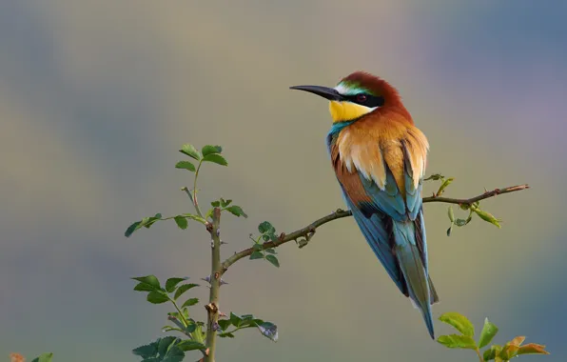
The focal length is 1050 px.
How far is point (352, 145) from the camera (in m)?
0.956
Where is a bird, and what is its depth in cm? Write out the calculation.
Location: (381, 177)
Edge pixels: (351, 74), (431, 337)
Size in pixels = √((431 − 351)² + (337 − 74)²) = 275 px
Actual size ≈ 23.9 cm
Depth = focal length × actual size ÷ size in pixels = 1050 × 23.9 ÷ 275 = 91.3 cm
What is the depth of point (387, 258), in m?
0.847
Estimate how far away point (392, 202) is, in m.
0.885
